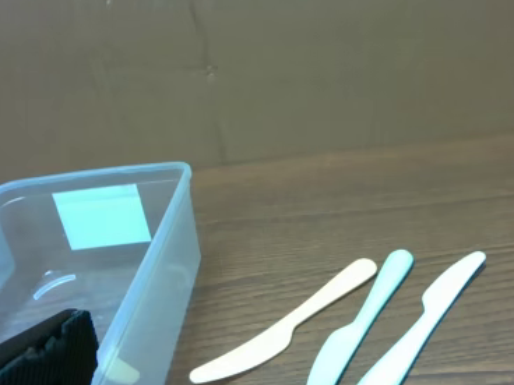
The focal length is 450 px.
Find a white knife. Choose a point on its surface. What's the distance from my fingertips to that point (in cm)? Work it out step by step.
Where the fingertips would meet: pixel (302, 336), depth ≈ 9.5 cm
White knife: pixel (266, 346), depth ≈ 33.1 cm
Ahead = object depth - fingertip depth = 33.1 - 9.5 = 23.6 cm
Right of the fingertips ≈ -2.7 cm
Down from the fingertips ≈ 9.5 cm
Straight-line distance = √(ahead² + right² + down²) = √(23.6² + (-2.7)² + 9.5²) = 25.6 cm
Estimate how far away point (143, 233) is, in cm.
44.1
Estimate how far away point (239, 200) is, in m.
0.544
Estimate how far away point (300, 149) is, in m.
0.636
